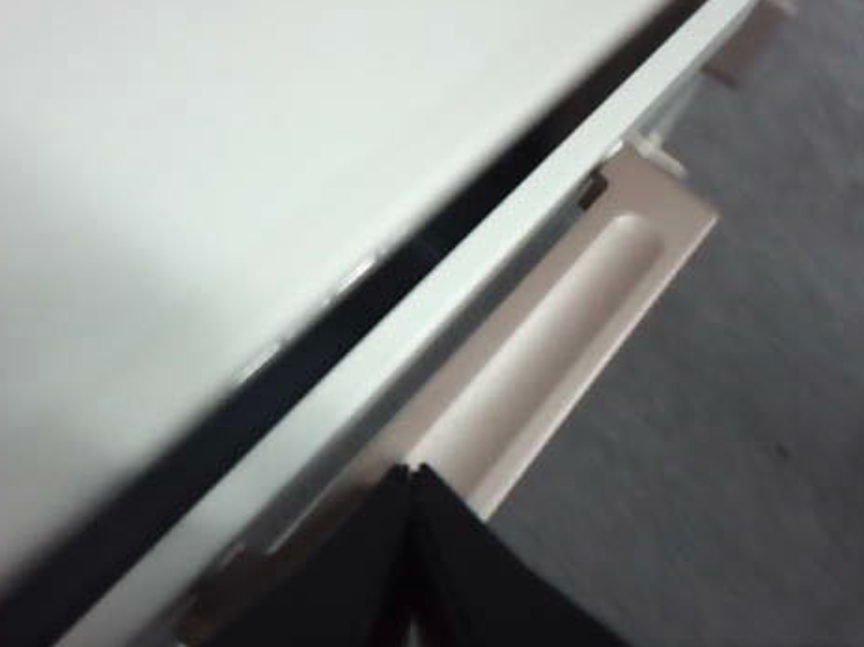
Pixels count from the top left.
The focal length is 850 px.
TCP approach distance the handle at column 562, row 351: 0.03 m
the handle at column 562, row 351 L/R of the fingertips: Right
